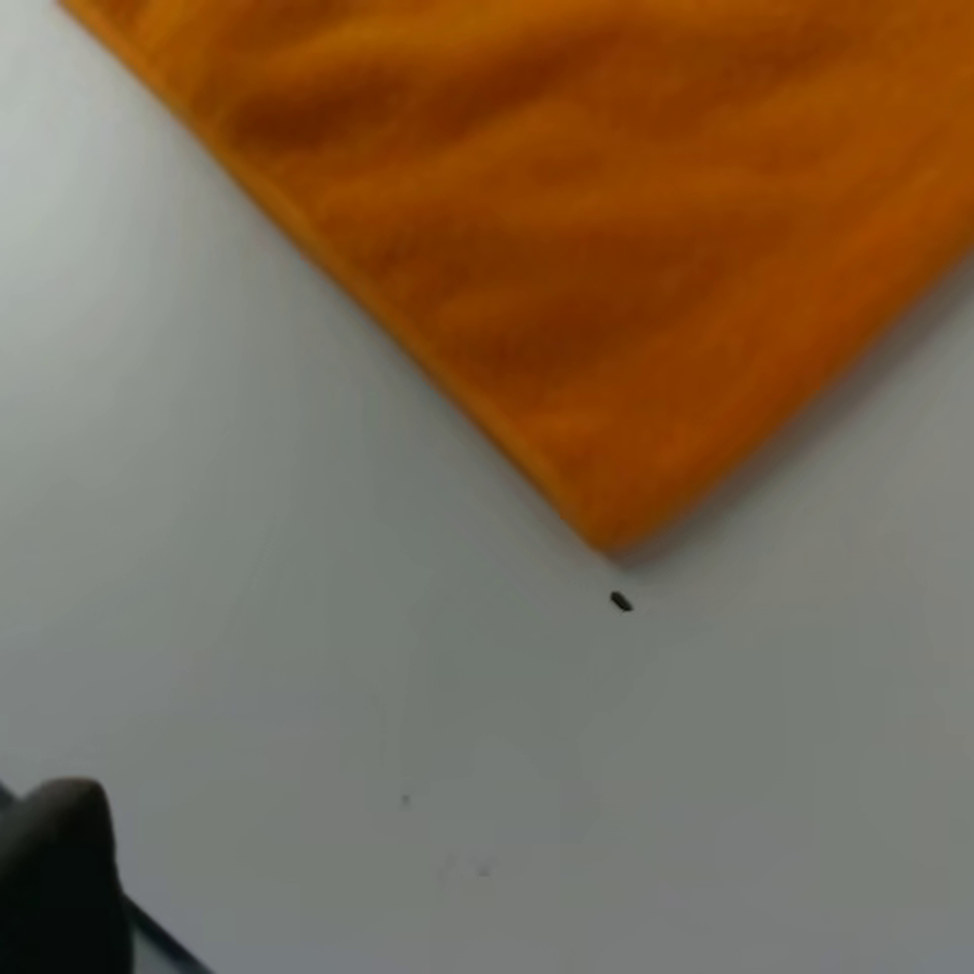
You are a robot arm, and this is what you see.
Operator: I want to know the distance between the gripper fingertips and the towel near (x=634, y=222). In centimetres, please.
Robot: I'd put it at 23.0 cm.
